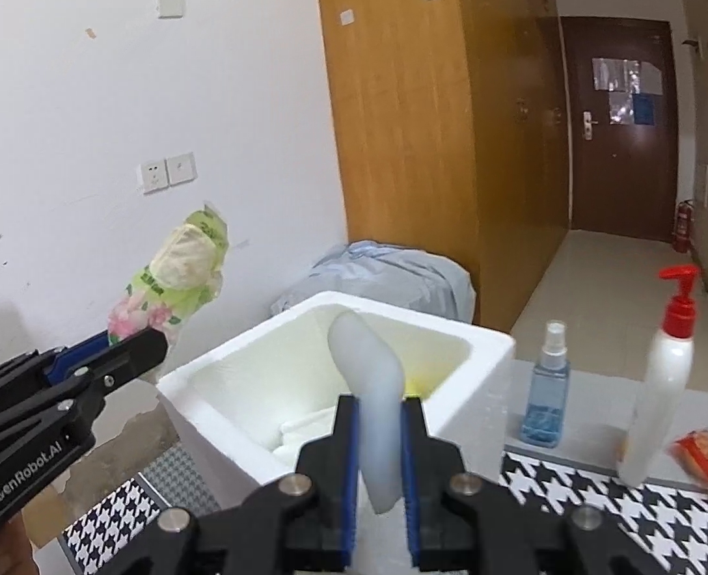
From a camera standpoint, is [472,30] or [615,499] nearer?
[615,499]

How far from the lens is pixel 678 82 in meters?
2.191

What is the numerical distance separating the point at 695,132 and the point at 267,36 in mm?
3351

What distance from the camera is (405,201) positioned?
148.4 cm

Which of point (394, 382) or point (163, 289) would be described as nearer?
point (394, 382)

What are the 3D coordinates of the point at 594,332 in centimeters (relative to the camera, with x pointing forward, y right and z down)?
(177.3, 123.2, 22.0)

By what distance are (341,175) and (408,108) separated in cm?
42.2

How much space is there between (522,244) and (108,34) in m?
1.956

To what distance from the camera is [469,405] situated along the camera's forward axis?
19.6 cm

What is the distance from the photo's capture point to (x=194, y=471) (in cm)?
36.7

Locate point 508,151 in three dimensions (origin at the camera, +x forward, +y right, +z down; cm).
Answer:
(155.8, 65.7, -59.5)

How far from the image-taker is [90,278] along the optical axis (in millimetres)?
883

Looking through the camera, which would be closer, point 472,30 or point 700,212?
point 472,30

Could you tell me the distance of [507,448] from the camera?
1.131 ft

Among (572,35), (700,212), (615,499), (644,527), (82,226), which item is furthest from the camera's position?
(572,35)

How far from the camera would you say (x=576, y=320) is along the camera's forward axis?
1908 millimetres

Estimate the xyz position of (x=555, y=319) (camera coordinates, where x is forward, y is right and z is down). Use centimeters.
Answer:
(195.8, 108.6, 16.8)

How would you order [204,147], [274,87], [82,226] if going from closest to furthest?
[82,226], [204,147], [274,87]

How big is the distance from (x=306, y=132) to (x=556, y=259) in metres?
2.166

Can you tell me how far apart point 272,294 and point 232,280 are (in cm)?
18.7

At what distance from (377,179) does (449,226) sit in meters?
0.343

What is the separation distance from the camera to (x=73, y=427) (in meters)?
0.107

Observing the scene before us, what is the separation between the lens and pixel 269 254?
137.5 centimetres
